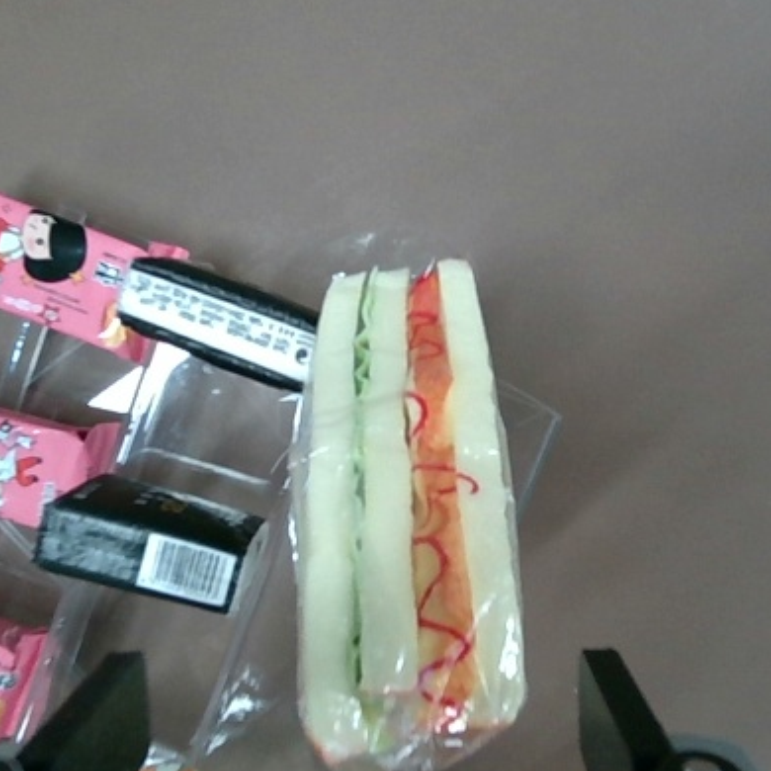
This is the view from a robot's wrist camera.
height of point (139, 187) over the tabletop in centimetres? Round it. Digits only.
0
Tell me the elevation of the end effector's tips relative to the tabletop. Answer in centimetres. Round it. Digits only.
26
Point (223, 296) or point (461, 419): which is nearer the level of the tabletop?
point (223, 296)
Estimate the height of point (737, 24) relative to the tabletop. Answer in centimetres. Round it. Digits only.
0
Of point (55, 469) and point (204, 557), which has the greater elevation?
point (204, 557)
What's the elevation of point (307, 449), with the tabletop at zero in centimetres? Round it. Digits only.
20
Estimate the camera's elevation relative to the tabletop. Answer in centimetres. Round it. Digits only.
41
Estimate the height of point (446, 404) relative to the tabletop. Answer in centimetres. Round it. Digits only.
20
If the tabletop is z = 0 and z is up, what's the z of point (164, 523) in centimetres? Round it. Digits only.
14
